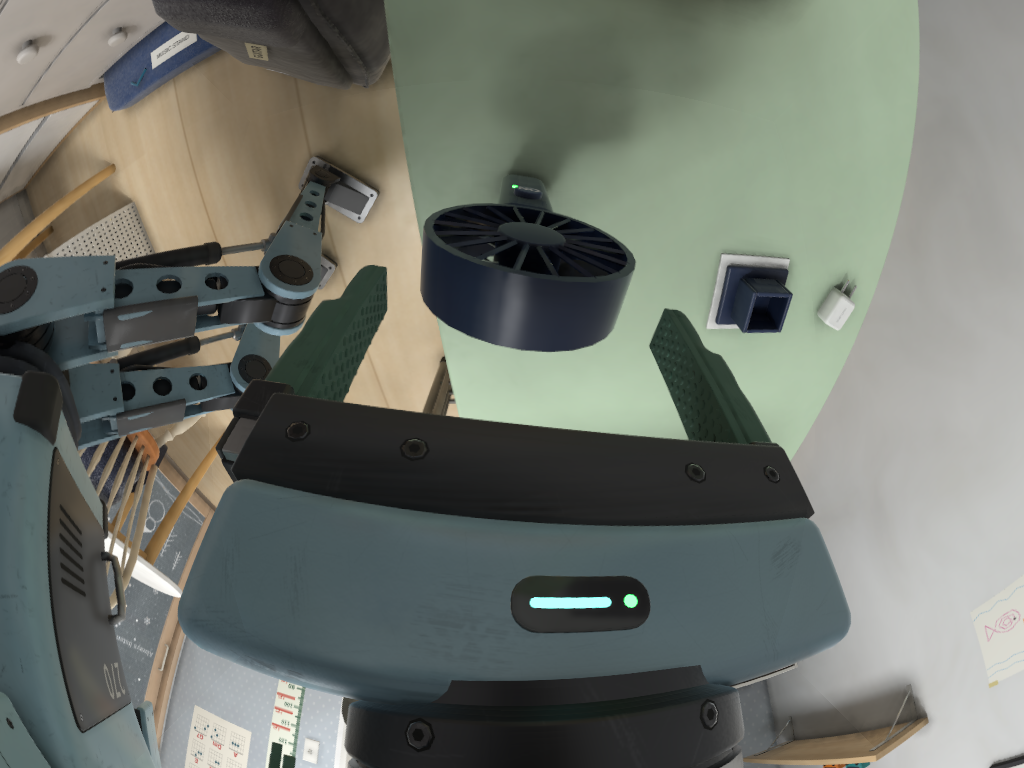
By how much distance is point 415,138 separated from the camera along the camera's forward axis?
270 millimetres

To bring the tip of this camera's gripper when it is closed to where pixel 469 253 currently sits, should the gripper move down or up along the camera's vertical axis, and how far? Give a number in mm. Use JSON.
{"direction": "up", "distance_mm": 44}

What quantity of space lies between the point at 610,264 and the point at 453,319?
9.1cm

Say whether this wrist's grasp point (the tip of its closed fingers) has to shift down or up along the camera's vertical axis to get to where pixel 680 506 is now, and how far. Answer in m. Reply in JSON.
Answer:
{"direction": "down", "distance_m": 0.051}

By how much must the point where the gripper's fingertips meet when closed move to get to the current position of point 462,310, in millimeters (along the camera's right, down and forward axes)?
(-26, 2, 1)

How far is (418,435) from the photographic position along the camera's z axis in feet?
0.21

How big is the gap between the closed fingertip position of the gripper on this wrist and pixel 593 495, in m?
0.10

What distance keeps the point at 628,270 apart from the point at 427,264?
0.281ft

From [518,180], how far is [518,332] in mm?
181

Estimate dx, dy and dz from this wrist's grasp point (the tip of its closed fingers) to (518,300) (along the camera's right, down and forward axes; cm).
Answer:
(-0.4, 0.0, -1.0)

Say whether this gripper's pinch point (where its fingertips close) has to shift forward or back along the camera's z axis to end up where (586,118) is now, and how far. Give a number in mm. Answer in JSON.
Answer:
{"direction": "forward", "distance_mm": 110}

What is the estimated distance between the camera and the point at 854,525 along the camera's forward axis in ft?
2.69

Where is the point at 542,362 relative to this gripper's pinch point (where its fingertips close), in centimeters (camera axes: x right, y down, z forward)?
(2.8, 0.7, 27.5)

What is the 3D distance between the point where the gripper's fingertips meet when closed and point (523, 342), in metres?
0.01

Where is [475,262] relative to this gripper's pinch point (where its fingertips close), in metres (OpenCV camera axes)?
(-0.019, -0.013, -0.014)

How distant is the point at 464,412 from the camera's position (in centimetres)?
47.7

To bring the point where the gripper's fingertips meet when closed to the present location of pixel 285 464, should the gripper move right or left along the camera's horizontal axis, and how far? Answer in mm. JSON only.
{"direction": "left", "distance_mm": 42}

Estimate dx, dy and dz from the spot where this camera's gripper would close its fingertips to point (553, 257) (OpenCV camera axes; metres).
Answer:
(0.013, -0.026, 0.017)

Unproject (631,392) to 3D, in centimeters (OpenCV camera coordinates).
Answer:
(14.4, 1.0, 45.3)

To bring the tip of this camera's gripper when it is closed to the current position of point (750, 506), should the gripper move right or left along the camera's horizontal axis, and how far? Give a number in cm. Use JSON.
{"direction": "right", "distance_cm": 3.9}
